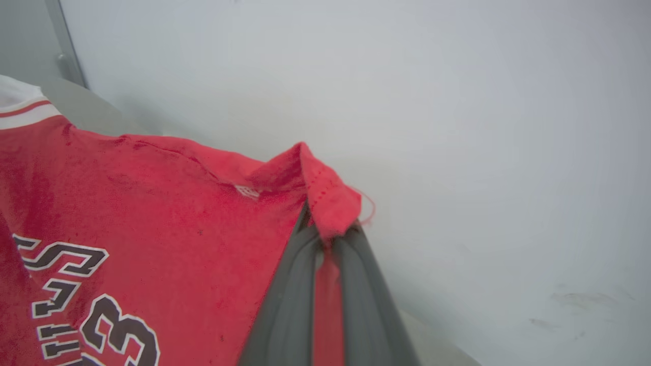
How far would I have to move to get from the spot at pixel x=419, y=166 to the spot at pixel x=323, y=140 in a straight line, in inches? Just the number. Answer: 6.6
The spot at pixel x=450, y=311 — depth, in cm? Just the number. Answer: 50.9
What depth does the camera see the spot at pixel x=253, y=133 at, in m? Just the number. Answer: 0.516
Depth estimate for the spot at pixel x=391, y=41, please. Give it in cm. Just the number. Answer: 32.7
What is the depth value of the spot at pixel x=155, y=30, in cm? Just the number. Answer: 50.6
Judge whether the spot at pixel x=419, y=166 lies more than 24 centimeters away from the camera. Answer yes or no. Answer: yes
